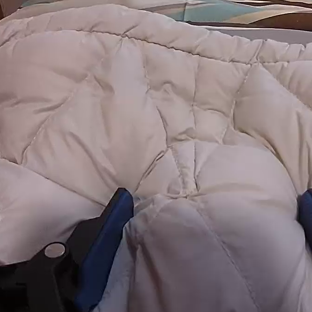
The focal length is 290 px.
Prompt: Which has the larger distance to the camera, the point at (145, 142) or the point at (306, 226)?
Response: the point at (145, 142)

Prompt: How far away from the viewer does the point at (278, 204) sit? A rough figure will do.
Response: 9 cm

Prompt: What's the depth of the point at (100, 177) in this frame? A rough figure will do.
Response: 12 cm

Prompt: Report the depth value at the point at (104, 134). A rough figure will do.
Response: 12 cm

Prompt: What depth would a depth sensor at the camera report for the point at (265, 161)? A rough figure will do.
Response: 11 cm

Prompt: please estimate depth for the point at (10, 203)
A rough figure will do.
Response: 11 cm

